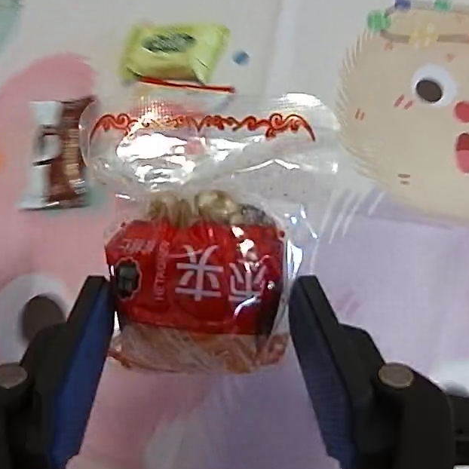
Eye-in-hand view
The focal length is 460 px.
- farther of the green packet at (173, 48) and the cartoon tablecloth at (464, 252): the green packet
- nearer item, the brown chocolate packet at (60, 154) vs the red label: the red label
- the green packet at (173, 48) measured length: 0.071 m
